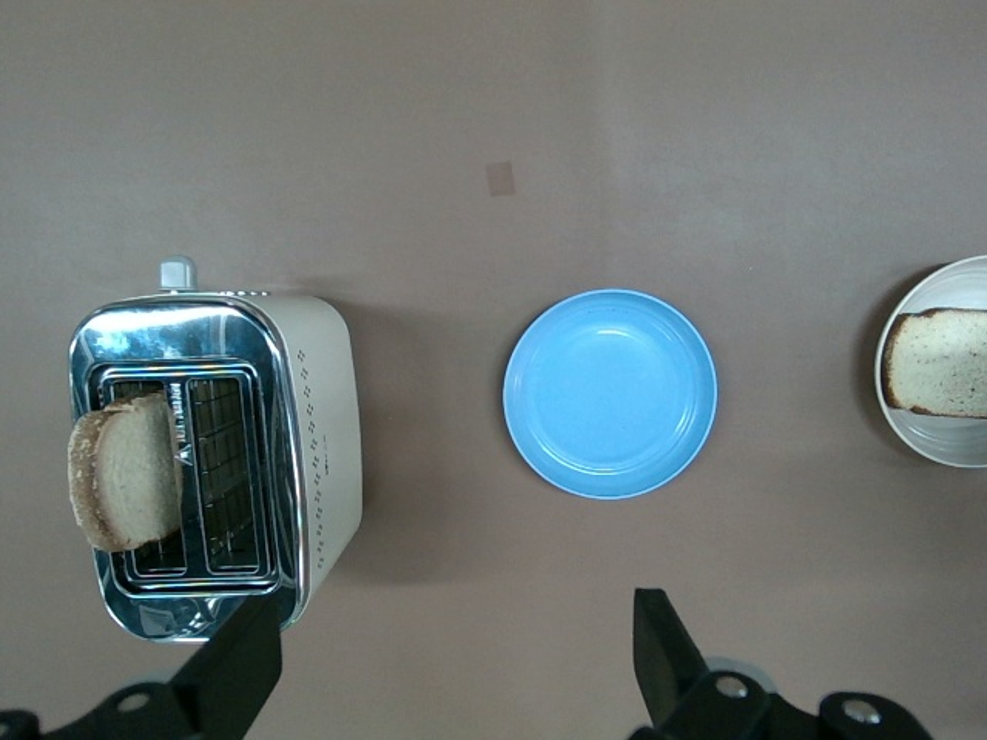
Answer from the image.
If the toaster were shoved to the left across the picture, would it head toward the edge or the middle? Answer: the edge
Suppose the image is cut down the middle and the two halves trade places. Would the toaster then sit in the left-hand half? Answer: no
